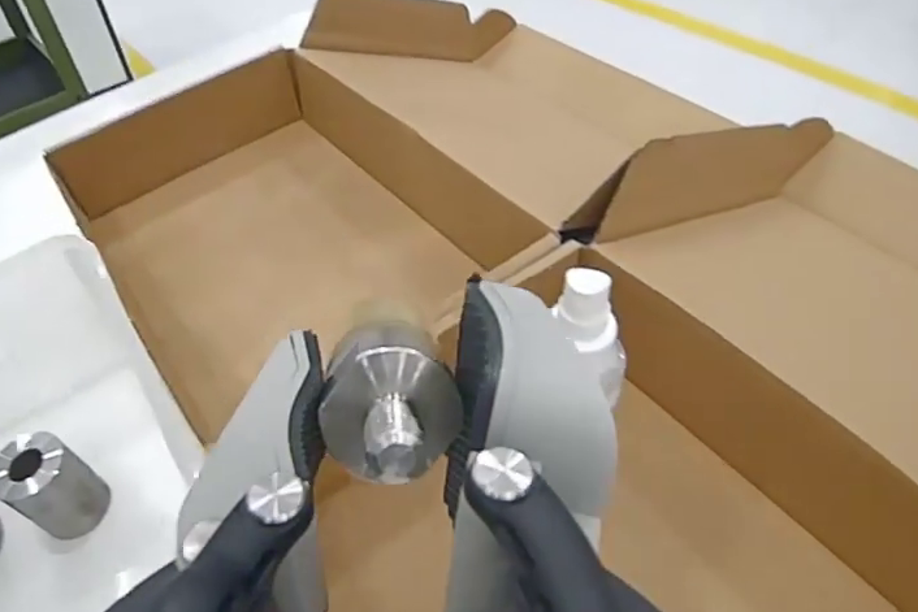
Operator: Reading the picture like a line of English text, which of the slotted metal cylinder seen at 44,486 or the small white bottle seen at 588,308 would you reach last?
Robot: the small white bottle
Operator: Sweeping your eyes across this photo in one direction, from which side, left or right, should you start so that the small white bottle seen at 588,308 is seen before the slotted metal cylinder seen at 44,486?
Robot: right
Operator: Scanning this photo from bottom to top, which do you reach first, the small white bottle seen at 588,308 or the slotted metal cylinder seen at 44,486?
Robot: the slotted metal cylinder
